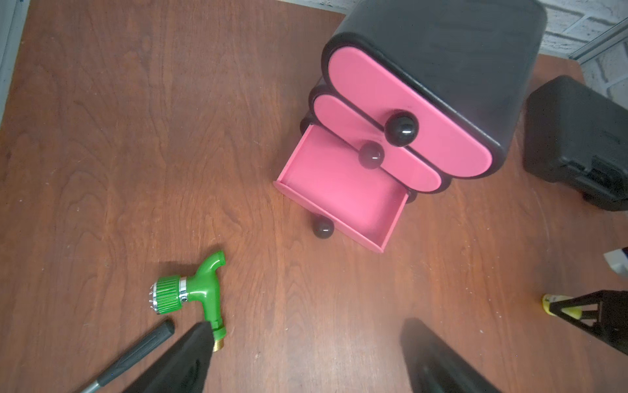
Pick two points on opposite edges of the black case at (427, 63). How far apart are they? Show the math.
Physical size ~ 18.4 cm
Opposite edges: (334, 34), (524, 94)
Size in the image = sqrt((524 - 334)**2 + (94 - 34)**2) = 199 px
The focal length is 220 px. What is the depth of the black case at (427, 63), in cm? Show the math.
Depth = focal length * physical size / size in the image = 220 * 18.4 / 199 = 20.3 cm
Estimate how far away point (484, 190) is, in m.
0.41
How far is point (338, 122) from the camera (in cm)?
26.8
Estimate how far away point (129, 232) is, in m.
0.28
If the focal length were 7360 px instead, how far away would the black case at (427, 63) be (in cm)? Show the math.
Depth = focal length * physical size / size in the image = 7360 * 18.4 / 199 = 680.5 cm
